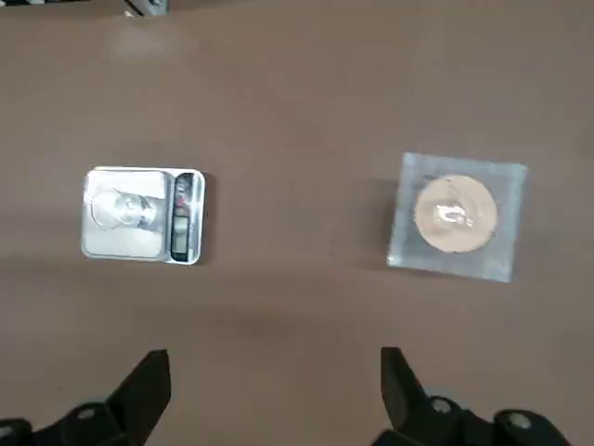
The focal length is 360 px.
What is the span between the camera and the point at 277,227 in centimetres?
55.9

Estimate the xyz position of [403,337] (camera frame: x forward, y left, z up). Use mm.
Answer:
(519, -152, -164)

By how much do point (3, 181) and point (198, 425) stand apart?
0.559 m

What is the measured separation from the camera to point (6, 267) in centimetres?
64.9

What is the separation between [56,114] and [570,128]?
82.2cm

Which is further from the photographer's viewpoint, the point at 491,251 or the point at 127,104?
the point at 127,104

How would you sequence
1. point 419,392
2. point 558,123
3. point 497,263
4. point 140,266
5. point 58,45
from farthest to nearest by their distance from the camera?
point 58,45 > point 140,266 > point 558,123 > point 497,263 > point 419,392

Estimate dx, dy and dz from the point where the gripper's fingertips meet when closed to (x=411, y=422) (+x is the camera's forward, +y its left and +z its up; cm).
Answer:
(-6.4, -3.8, 0.4)

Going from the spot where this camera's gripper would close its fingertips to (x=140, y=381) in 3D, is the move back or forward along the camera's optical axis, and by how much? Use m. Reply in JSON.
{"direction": "back", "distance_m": 0.041}

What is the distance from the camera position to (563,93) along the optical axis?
0.490 m

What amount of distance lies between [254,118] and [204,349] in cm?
37.8

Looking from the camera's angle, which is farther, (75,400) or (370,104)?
(75,400)

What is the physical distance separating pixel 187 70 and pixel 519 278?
599mm

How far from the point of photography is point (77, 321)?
0.619 m

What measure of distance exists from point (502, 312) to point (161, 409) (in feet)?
1.636

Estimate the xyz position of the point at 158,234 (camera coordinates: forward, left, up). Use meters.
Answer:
(0.557, 0.217, -0.016)

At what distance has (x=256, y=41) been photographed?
1.885 ft

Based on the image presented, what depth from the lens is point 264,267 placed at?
0.560 meters

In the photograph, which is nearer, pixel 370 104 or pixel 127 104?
pixel 370 104

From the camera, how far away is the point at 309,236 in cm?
54.9

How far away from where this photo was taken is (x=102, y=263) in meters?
0.613

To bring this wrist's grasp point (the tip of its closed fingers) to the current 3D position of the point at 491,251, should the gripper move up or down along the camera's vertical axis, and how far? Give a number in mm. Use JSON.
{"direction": "up", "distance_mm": 26}

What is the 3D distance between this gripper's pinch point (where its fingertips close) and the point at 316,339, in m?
0.406

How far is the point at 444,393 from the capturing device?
50.6 cm

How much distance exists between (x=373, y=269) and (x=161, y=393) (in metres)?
0.428

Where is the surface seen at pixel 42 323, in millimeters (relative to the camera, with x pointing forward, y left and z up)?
(632, 454, -176)

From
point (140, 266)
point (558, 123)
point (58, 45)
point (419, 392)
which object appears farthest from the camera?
point (58, 45)
